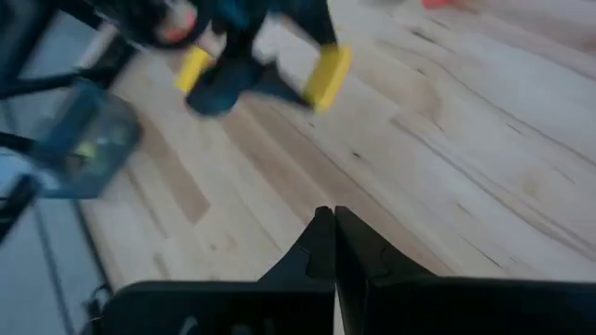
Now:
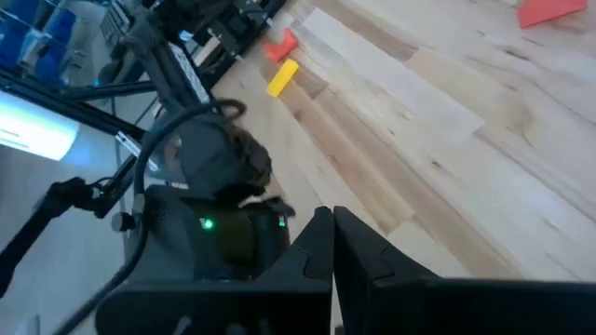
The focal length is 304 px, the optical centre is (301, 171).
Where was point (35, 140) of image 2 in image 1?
out of view
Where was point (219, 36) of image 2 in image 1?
[116, 23]
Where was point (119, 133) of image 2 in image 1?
[2, 149]
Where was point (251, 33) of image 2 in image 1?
[152, 19]
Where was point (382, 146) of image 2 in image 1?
[303, 140]
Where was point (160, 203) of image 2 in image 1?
moved
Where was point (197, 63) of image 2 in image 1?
[98, 55]
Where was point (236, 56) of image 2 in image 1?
[136, 45]
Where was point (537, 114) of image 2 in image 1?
[446, 98]
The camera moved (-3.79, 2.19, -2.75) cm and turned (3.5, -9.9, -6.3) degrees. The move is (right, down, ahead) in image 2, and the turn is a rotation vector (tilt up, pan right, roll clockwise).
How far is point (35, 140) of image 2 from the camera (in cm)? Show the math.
In image 1: out of view, so can't triangulate
Depth by eye ≈ 361.6 cm
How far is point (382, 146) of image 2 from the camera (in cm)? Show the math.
In image 1: (303, 140)
Lens distortion: small
Corrected for the turn = (303, 140) rotated by (-3.5, 9.9, 6.3) degrees = (358, 162)
Disparity in x = 358 - 382 = -24 px
Pixels from centre = 358 - 301 = 57 px
Depth = (focal length * move right - pixels from centre * move ahead) / disparity = (304 * (-3.79) - 57 * (-2.75)) / (-24) = (-1152.16 - (-156.75)) / (-24) = -995.41 / (-24) = 41.5 cm
